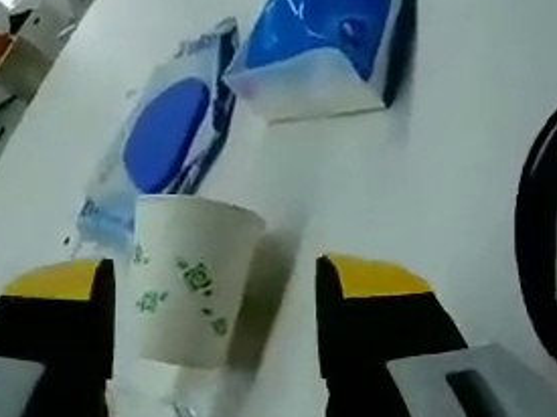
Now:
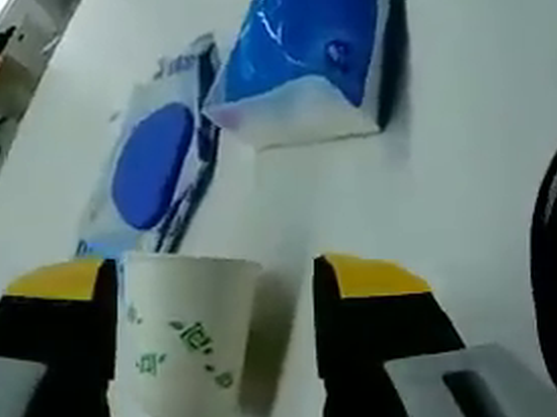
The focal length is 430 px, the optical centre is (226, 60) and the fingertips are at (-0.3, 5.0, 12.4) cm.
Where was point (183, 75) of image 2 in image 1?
[203, 53]
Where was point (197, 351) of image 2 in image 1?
[197, 292]
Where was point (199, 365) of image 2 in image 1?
[198, 307]
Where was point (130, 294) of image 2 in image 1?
[139, 235]
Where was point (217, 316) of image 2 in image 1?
[220, 261]
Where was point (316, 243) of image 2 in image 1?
[318, 214]
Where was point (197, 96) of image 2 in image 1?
[216, 70]
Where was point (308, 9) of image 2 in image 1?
out of view
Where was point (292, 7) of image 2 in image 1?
out of view
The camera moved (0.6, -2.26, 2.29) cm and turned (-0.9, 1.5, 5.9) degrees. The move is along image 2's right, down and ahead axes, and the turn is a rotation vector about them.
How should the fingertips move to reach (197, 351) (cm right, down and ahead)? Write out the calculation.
In image 1: (197, 292)
Lens distortion: too large to triangulate
Estimated depth ~ 16.2 cm
Right of the camera ~ -1.3 cm
Down from the camera ~ 13.2 cm
From the fingertips = (right, down, depth) - fingertips = (-1.3, 13.2, 16.2) - (-0.3, 5.0, 12.4) = (-1.0, 8.2, 3.8) cm
If I closed now, would that point be between the fingertips? no
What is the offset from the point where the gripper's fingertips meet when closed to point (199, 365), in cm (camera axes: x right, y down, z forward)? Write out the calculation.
In image 1: (198, 307)
Lens distortion: too large to triangulate
Estimated depth ~ 15.9 cm
Right of the camera ~ -1.2 cm
Down from the camera ~ 13.9 cm
From the fingertips = (right, down, depth) - fingertips = (-1.2, 13.9, 15.9) - (-0.3, 5.0, 12.4) = (-0.9, 8.9, 3.5) cm
If I closed now, would that point be between the fingertips? no
